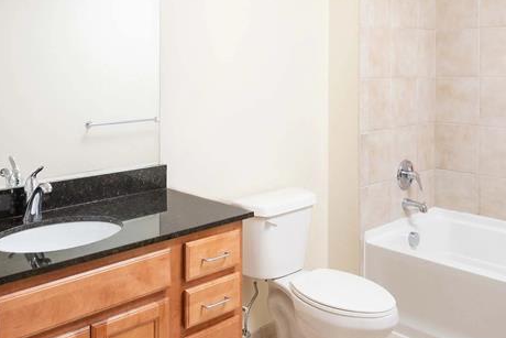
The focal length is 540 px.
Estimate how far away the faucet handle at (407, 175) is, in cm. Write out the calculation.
Edge pixels: (406, 159), (406, 190)
Real size ~ 18.6 cm
Size in pixels = 190 - 159 = 31 px
Distance from the camera = focal length * real size / size in pixels = 540 * 18.6 / 31 = 324.0 cm
